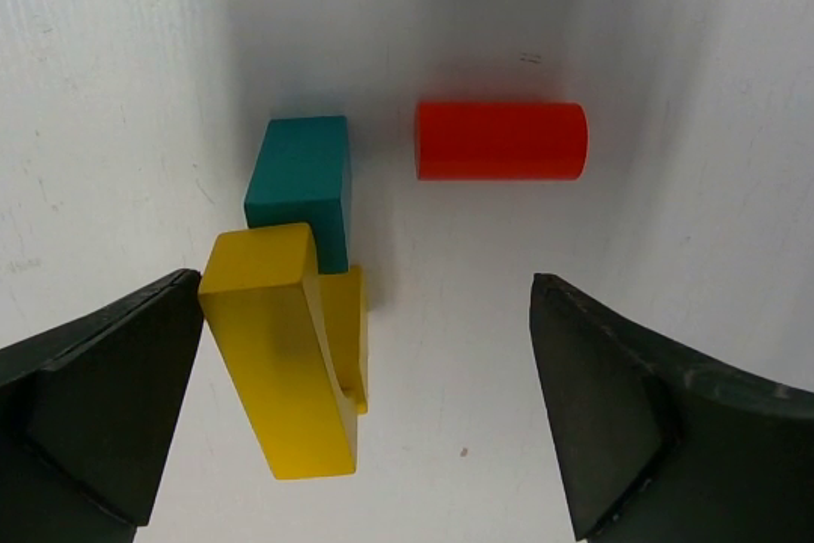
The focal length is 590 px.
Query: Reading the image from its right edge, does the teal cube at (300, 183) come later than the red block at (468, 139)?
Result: Yes
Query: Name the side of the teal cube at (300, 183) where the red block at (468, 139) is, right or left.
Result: Right
